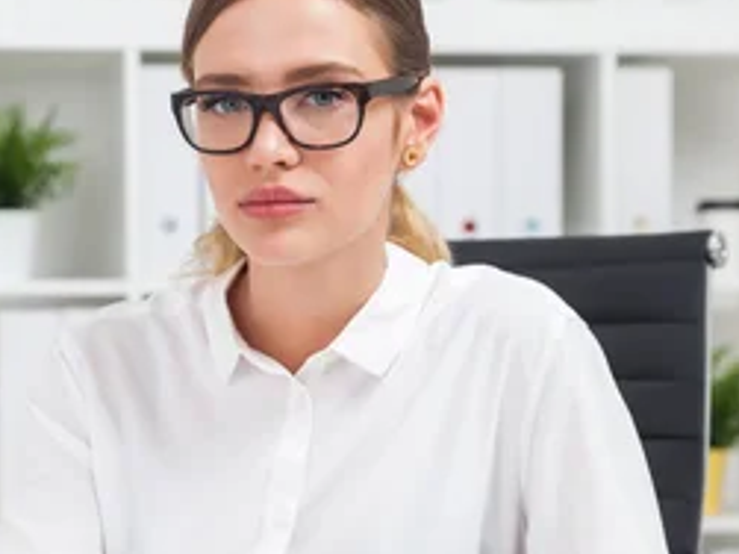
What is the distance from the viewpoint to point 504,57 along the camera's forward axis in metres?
3.02

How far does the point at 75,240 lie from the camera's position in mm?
3119

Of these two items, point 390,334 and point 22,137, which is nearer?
point 390,334

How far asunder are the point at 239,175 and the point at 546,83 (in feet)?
5.31

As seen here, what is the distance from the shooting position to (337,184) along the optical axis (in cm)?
137

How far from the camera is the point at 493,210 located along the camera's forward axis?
289 cm

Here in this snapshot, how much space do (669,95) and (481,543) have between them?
5.43 feet

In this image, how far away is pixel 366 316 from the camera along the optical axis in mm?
1476

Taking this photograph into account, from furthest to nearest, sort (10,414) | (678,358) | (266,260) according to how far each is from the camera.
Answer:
1. (10,414)
2. (678,358)
3. (266,260)

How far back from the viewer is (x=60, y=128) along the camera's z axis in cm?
310

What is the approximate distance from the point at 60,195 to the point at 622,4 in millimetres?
909

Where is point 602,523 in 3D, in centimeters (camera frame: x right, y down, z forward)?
(17, 18, 137)

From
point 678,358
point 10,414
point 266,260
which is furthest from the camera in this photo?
point 10,414

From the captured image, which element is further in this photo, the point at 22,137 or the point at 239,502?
the point at 22,137

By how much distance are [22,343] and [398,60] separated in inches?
57.9

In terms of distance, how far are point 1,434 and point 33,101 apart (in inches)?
24.1

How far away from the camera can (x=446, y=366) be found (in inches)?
58.6

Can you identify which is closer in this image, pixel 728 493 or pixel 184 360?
pixel 184 360

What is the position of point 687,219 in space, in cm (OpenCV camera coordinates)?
(52, -9, 316)

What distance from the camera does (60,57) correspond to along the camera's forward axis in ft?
9.44

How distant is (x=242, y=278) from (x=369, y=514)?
9.5 inches

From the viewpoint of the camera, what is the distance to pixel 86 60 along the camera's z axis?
2929 mm

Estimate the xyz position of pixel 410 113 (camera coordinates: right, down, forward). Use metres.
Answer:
(0.03, -0.13, 1.49)
